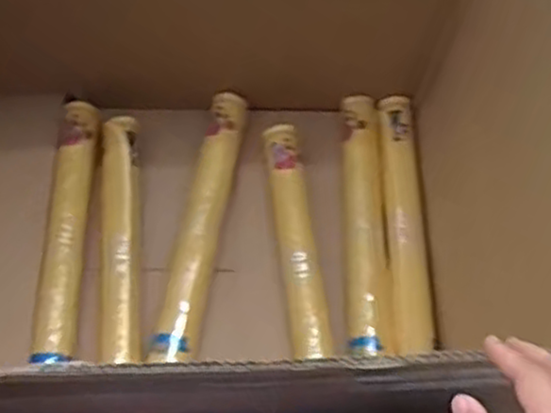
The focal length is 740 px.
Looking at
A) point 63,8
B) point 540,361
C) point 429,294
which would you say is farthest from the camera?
point 63,8

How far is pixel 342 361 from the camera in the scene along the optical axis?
50.5 cm

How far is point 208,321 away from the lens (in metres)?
1.131

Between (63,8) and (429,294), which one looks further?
(63,8)

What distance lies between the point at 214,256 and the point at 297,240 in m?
0.132

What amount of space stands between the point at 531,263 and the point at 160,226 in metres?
0.628

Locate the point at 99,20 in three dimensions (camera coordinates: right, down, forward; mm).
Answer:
(-301, -319, 1257)

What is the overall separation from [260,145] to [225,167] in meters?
0.081

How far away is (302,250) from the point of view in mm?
1138

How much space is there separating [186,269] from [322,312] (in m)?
0.216

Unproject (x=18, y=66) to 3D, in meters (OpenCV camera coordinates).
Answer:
(-0.439, -0.239, 1.254)

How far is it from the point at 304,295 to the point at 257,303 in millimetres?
92

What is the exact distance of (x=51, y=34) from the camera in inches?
49.57

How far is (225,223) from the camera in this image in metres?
1.175

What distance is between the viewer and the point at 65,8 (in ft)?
4.099

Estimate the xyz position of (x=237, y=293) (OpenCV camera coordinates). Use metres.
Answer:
(-0.060, 0.136, 1.146)

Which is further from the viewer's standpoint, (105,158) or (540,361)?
(105,158)

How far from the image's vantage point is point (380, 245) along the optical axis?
115.8 centimetres

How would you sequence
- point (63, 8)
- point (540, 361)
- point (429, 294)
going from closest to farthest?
point (540, 361), point (429, 294), point (63, 8)

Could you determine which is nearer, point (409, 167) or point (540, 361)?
point (540, 361)

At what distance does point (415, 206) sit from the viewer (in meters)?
1.207

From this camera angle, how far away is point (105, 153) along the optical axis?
1196 millimetres

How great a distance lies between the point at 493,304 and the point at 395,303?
14.3cm
